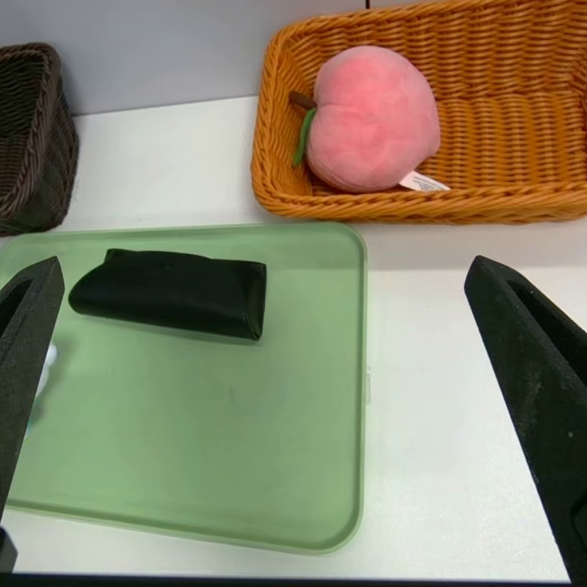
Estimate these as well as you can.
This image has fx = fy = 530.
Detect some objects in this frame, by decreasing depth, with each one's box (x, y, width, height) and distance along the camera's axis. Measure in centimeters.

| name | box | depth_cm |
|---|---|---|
| black cloth pouch | [68, 249, 199, 91] | 45.2 |
| pink plush peach | [306, 46, 134, 146] | 39.9 |

